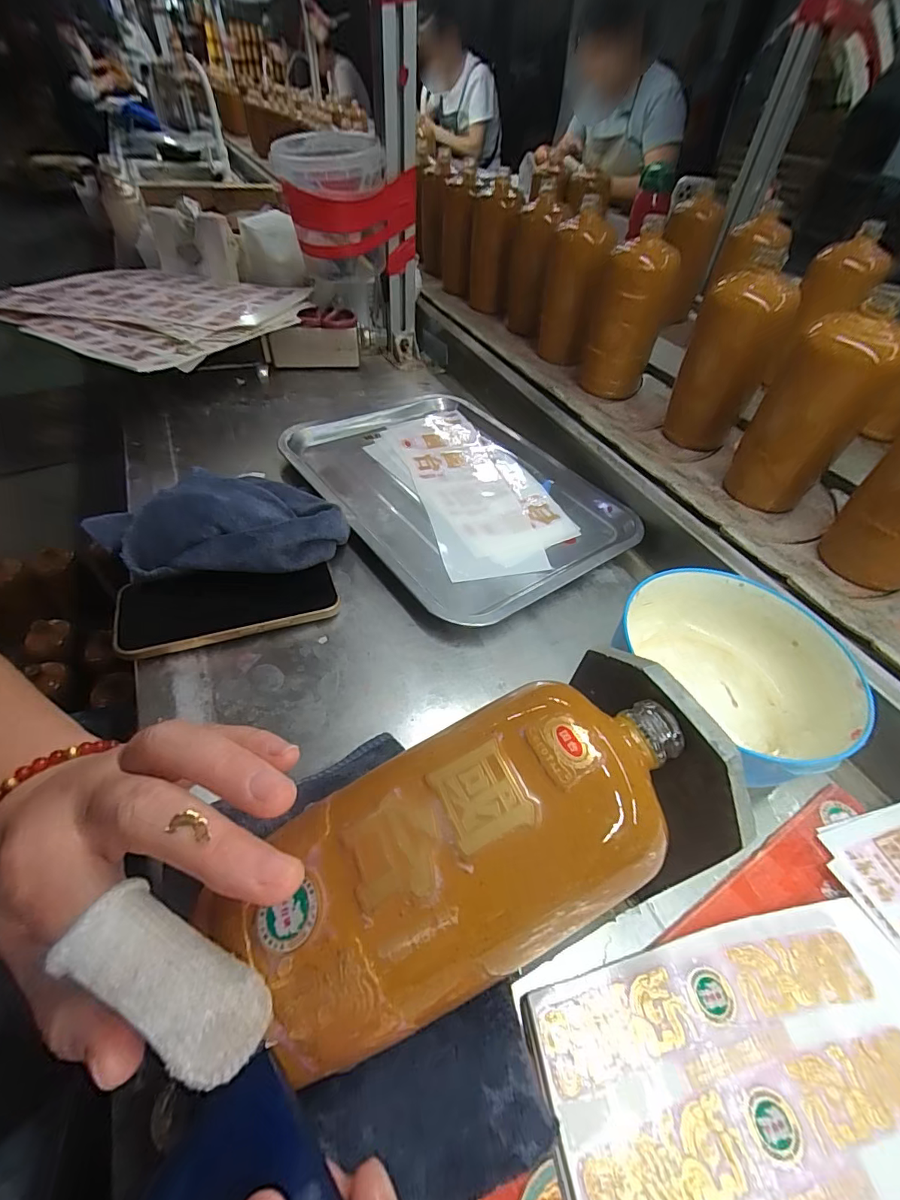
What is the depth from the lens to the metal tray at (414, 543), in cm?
51.1
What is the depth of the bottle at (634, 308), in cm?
60.7
